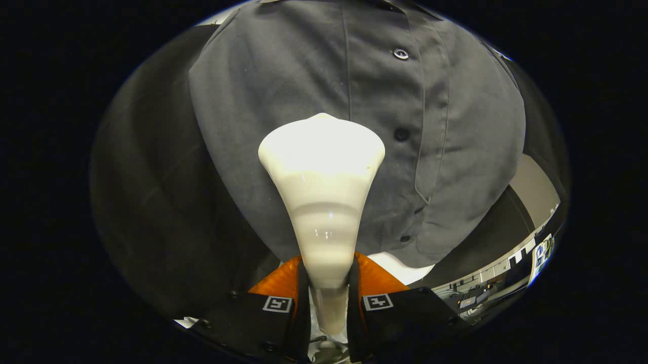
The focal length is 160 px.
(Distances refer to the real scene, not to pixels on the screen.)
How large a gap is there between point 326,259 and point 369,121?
144 mm

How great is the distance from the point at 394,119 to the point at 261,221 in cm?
21.6

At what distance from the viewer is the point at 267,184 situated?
181 mm

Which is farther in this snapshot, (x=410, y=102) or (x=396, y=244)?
(x=396, y=244)

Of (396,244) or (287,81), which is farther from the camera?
(396,244)

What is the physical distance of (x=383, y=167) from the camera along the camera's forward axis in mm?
169

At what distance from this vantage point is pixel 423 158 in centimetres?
16.2

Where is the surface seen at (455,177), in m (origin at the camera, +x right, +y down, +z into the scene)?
(0.169, -0.011, 0.169)

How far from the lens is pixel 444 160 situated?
0.528ft

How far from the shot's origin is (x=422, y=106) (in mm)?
129

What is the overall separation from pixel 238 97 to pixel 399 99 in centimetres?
16.9

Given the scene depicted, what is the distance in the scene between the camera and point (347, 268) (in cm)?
10.8

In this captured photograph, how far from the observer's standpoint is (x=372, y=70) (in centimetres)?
11.1

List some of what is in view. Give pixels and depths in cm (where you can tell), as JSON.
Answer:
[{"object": "dark grey button-up shirt", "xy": [283, 86], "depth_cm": 12.7}, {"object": "button placket", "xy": [403, 134], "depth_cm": 15.0}, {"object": "cream-white garment steamer", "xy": [322, 197]}]

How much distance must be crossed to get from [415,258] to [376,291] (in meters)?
0.206

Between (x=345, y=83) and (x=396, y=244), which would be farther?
(x=396, y=244)

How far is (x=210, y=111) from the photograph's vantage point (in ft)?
0.442

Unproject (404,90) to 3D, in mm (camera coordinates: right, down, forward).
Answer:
(75, -108, 123)
